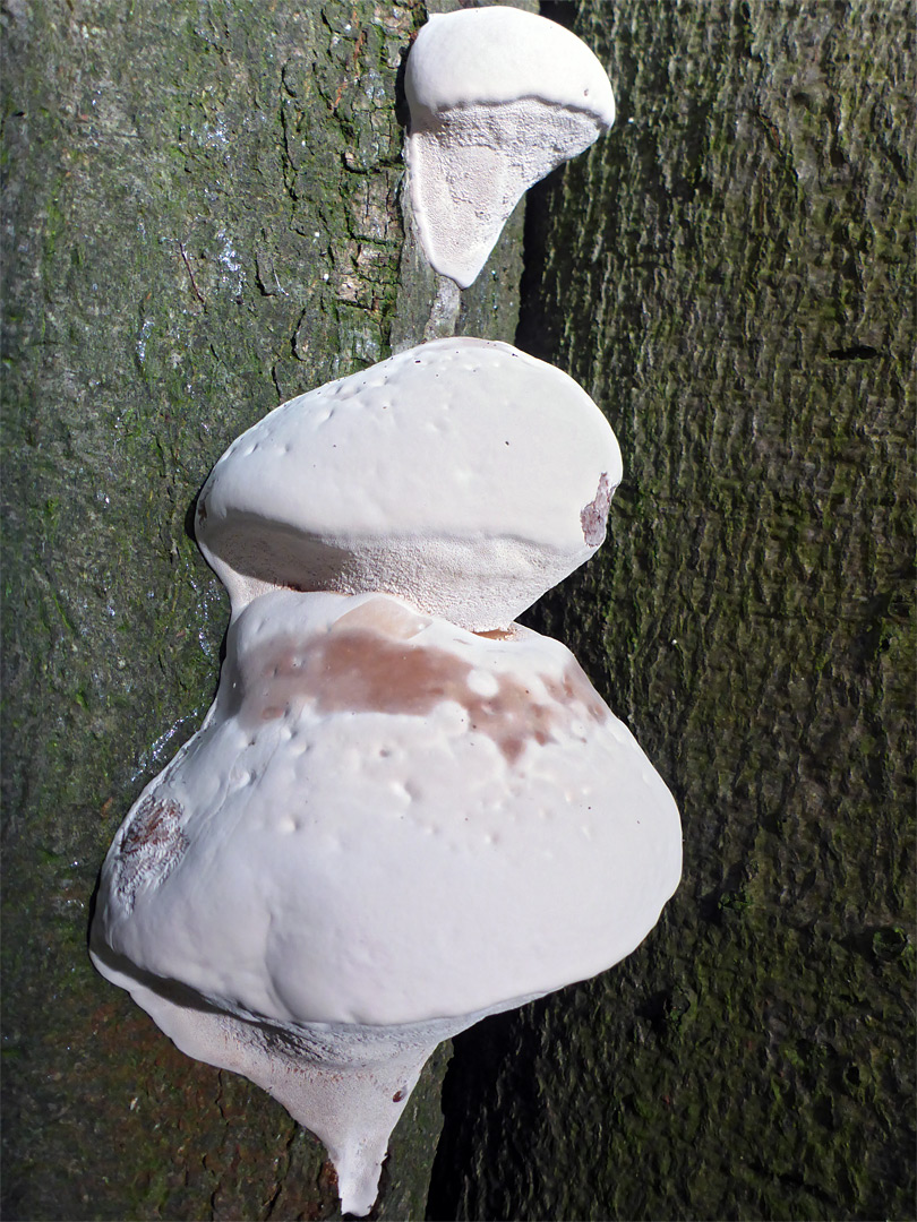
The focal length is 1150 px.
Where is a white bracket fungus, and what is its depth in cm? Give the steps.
Position in the image: (417, 485)
Endpoints: (197, 518), (619, 456)
Apparent span = √((619 − 197)² + (518 − 456)²) = 427 px
Actual span ≈ 9.6 cm
Distance = focal length × actual span / apparent span = 1150 × 9.6 / 427 = 25.9 cm
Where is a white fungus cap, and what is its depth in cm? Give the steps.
Position in the image: (379, 855)
Endpoints: (154, 1017), (599, 699)
Apparent span = √((599 − 154)² + (1017 − 699)²) = 547 px
Actual span ≈ 11.7 cm
Distance = focal length × actual span / apparent span = 1150 × 11.7 / 547 = 24.6 cm
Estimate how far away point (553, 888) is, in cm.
23.7
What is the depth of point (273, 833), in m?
0.238
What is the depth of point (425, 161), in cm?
32.1
